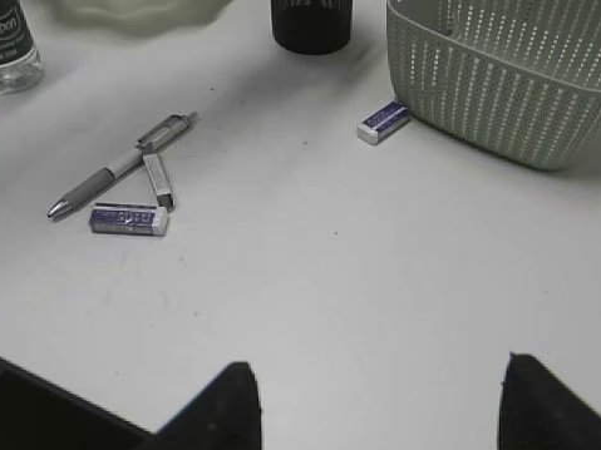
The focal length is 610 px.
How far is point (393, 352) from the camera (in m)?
0.391
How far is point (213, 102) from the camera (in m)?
0.533
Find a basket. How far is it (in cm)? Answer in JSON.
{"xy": [522, 78], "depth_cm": 44.9}
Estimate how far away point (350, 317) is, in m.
0.406
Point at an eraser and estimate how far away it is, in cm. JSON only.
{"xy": [394, 115], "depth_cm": 52.7}
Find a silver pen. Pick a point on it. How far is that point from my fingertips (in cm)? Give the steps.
Where the fingertips would meet: at (384, 405), depth: about 12.1 cm
Silver pen: at (175, 125), depth: about 49.5 cm
Ahead = object depth - fingertip depth = 49.5 - 12.1 = 37.4 cm
Right of the fingertips: about -17.1 cm
Down from the fingertips: about -14.6 cm
Total distance = sqrt(ahead^2 + right^2 + down^2) = sqrt(37.4^2 + (-17.1)^2 + (-14.6)^2) = 43.6 cm
